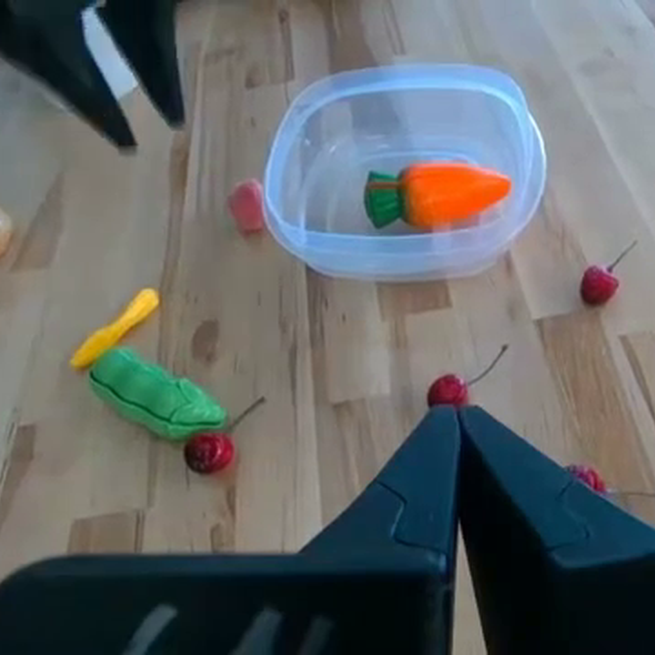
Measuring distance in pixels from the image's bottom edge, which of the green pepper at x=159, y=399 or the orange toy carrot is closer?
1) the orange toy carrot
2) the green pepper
2) the green pepper
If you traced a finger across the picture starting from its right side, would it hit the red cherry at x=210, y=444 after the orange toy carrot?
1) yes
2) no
1) yes
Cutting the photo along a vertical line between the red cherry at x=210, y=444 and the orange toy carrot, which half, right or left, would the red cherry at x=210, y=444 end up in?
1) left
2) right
1) left
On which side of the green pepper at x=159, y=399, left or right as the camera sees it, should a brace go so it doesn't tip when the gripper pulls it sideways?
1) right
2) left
1) right
